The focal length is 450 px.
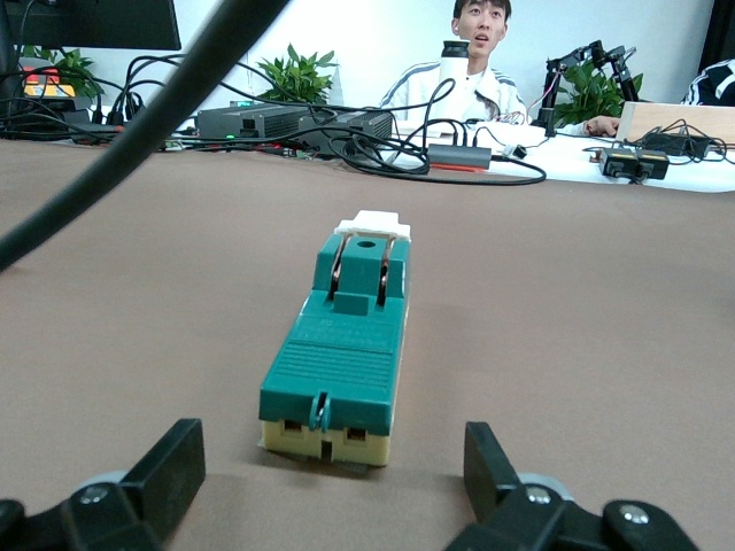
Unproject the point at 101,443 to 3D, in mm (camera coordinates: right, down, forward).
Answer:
(-97, 58, 158)

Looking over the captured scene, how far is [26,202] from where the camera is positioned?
1.360 feet

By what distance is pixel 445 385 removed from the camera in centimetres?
19.6

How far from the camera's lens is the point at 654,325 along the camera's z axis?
0.822 ft

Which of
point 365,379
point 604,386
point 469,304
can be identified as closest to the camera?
point 365,379

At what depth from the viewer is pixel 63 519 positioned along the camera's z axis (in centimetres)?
9.8

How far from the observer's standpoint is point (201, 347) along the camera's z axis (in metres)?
0.215

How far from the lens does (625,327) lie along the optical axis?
0.247m

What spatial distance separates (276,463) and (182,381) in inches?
2.53

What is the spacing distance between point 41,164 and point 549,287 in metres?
0.626

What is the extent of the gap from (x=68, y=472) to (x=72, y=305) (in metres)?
0.129

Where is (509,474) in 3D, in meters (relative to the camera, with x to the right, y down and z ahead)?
(0.036, 0.051, 0.117)

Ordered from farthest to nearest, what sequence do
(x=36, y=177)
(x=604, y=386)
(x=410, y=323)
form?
(x=36, y=177) > (x=410, y=323) > (x=604, y=386)

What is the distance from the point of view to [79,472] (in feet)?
0.481

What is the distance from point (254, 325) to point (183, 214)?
217 millimetres

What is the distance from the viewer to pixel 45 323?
0.229 metres

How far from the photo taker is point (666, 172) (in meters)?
0.721

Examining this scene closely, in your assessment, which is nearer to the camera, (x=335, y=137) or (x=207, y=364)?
(x=207, y=364)

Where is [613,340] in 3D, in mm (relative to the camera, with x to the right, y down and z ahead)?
(129, 31, 235)

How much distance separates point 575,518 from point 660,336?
0.577 ft

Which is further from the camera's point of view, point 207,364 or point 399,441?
point 207,364

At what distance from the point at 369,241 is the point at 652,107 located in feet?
3.940

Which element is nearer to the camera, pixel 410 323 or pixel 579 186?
pixel 410 323
